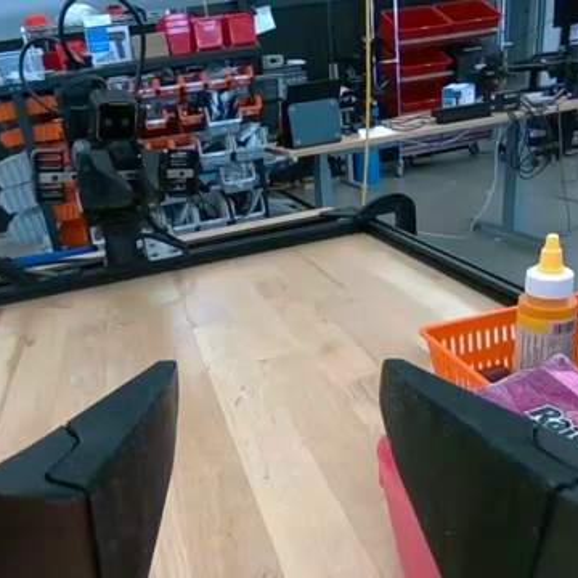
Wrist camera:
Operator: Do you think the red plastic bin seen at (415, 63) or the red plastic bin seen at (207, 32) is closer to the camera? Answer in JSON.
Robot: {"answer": "red plastic bin seen at (207, 32)"}
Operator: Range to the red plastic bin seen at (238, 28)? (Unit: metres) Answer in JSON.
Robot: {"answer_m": 2.193}
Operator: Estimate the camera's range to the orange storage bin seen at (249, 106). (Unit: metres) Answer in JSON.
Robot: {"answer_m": 2.306}
